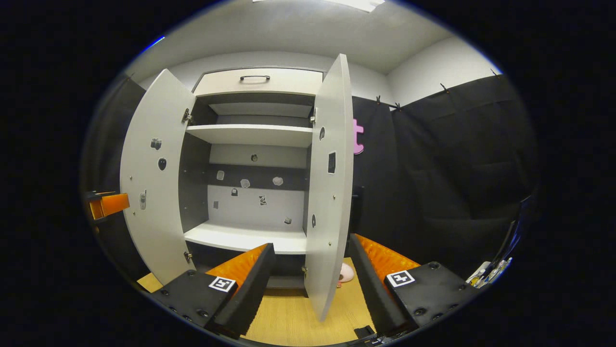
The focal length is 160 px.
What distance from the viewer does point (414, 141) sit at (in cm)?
88.2

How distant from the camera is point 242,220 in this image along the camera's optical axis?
69.2 cm

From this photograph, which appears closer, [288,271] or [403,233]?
[288,271]

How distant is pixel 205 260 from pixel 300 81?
2.998 ft

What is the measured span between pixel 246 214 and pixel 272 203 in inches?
5.76

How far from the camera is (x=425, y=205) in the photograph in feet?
2.526

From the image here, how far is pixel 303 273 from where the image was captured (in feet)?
1.775

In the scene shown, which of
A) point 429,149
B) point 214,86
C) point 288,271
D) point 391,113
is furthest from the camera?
point 391,113

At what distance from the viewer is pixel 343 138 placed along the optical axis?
22.2 centimetres

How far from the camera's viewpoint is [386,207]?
93.3 centimetres

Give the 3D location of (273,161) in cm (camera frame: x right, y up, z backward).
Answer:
(-17.4, 8.8, -73.1)

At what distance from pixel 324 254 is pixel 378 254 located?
0.202 m

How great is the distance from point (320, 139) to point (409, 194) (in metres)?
0.886

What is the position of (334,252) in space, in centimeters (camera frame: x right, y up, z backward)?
(4.2, -14.2, -22.5)

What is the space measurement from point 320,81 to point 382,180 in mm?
774

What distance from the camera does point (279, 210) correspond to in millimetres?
734

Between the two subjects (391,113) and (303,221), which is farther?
(391,113)

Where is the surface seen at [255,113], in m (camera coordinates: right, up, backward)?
(-0.260, 0.350, -0.657)

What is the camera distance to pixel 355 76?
1400 millimetres

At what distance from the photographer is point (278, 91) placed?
0.454m

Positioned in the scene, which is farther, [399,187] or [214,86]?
[399,187]

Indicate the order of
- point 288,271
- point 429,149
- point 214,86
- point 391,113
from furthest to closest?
point 391,113
point 429,149
point 288,271
point 214,86

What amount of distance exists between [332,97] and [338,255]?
340 mm
